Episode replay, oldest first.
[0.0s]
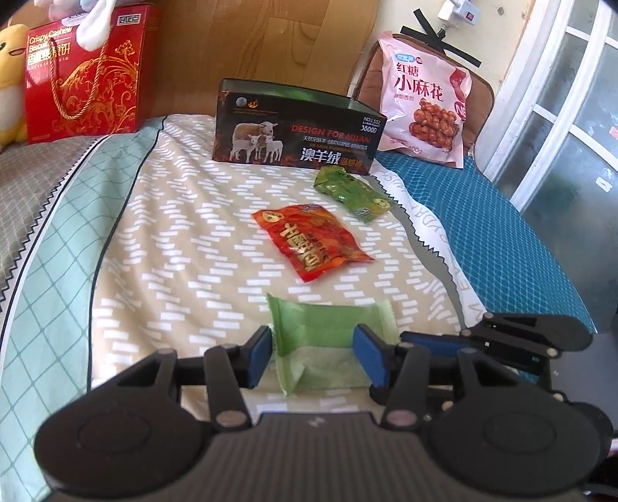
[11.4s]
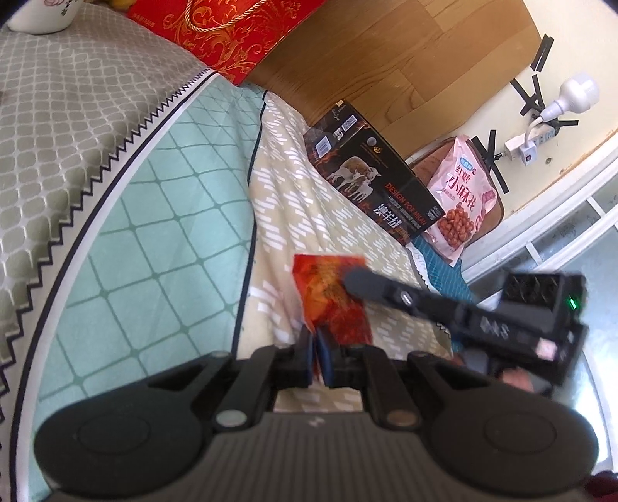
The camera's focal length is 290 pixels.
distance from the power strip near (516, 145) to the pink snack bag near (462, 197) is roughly 210 mm
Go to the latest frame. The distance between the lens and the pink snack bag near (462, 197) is 531 mm.
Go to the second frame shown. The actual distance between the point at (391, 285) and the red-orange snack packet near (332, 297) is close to 34 mm.
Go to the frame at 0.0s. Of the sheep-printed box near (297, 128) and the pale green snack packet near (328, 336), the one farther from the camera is the sheep-printed box.
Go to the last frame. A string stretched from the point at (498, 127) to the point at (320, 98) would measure 414 mm.
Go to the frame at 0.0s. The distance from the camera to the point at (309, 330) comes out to 168 mm.
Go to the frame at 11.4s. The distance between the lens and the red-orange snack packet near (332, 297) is 164 mm.
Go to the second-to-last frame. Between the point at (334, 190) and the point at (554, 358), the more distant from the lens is the point at (334, 190).
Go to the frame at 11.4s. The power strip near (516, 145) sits 502 mm from the camera.
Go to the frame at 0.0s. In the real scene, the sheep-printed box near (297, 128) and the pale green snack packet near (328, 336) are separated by 236 mm, point to point.
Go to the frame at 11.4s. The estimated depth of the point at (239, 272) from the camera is 140 mm.
